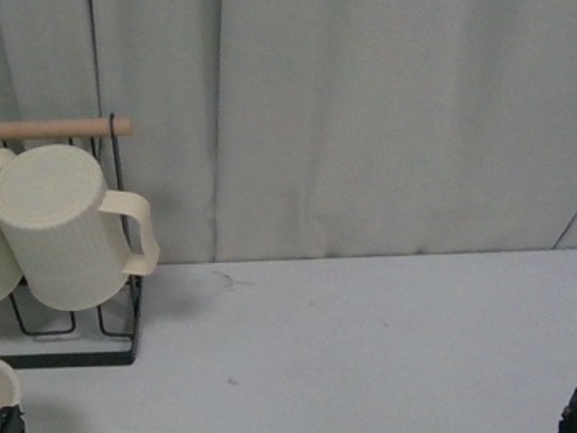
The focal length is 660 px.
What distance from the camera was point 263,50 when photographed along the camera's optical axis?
51.3 centimetres

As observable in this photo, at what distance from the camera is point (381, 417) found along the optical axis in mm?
462

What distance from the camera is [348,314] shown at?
0.57 m

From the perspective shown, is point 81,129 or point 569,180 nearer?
point 81,129

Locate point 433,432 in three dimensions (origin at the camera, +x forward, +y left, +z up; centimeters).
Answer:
(45.2, -9.8, -14.7)

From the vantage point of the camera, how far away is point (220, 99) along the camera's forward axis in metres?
0.53

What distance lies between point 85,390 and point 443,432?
0.842 feet

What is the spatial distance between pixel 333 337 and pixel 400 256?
15.0 cm

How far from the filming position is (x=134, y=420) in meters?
0.45

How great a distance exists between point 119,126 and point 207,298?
0.19 meters

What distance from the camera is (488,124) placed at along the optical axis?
0.58m

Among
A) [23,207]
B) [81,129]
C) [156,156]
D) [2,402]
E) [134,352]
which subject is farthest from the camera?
[156,156]

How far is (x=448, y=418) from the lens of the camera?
464 mm

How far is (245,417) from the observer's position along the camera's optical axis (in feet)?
1.49

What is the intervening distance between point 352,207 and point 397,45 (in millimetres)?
149

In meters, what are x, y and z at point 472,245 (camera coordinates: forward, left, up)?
(0.660, -0.176, -0.029)

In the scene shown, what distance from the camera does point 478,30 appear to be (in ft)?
1.76

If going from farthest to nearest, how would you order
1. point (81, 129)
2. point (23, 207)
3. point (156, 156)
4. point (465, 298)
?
point (465, 298) → point (156, 156) → point (81, 129) → point (23, 207)

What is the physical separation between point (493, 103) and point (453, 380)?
0.23 meters

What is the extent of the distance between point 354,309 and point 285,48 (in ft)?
0.74

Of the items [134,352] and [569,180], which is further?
[569,180]

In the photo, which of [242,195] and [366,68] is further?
[242,195]

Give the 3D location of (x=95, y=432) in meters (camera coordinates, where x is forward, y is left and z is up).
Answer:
(0.431, 0.132, -0.148)
